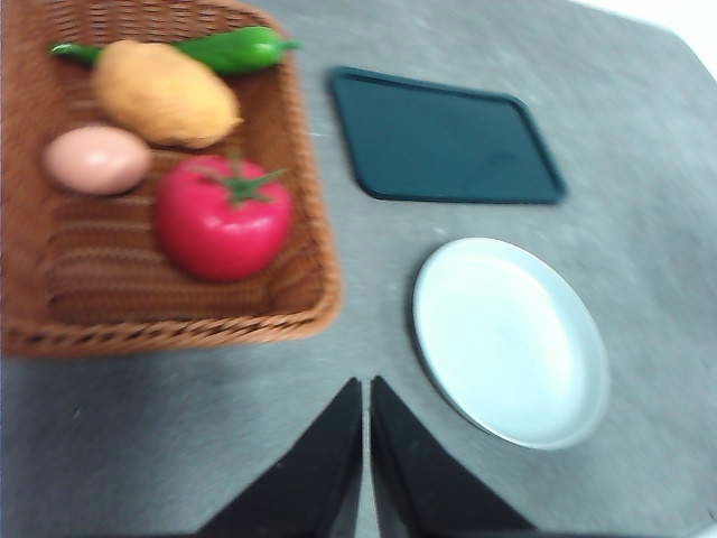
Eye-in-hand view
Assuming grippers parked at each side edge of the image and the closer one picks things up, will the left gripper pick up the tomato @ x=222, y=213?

yes

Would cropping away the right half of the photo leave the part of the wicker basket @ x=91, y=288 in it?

yes

